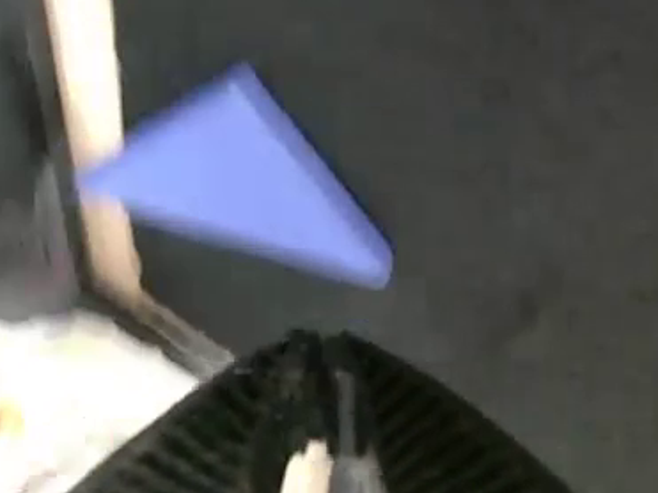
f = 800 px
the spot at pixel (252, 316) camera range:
7.5 inches
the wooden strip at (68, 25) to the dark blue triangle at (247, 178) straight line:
1.7 inches
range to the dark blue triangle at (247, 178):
6.2 inches
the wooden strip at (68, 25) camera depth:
5.7 inches
